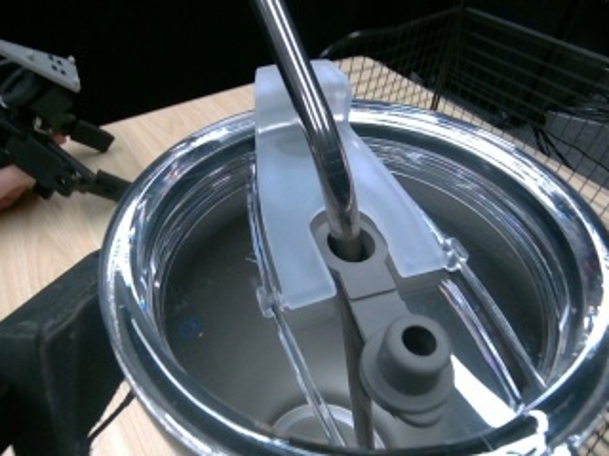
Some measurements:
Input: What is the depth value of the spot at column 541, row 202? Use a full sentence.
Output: The z-distance from the camera to the spot at column 541, row 202 is 85 mm.
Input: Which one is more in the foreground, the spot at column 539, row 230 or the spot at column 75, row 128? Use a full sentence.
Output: Of the spot at column 539, row 230 and the spot at column 75, row 128, the shallower in depth is the spot at column 539, row 230.
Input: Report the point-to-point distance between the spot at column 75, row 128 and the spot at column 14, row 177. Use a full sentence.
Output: Measured point to point, the spot at column 75, row 128 and the spot at column 14, row 177 are 101 mm apart.
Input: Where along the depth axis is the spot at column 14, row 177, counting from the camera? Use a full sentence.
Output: The distance from the camera to the spot at column 14, row 177 is 359 mm.
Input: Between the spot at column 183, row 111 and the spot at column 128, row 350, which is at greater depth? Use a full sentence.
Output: Between the spot at column 183, row 111 and the spot at column 128, row 350, the more distant from the lens is the spot at column 183, row 111.
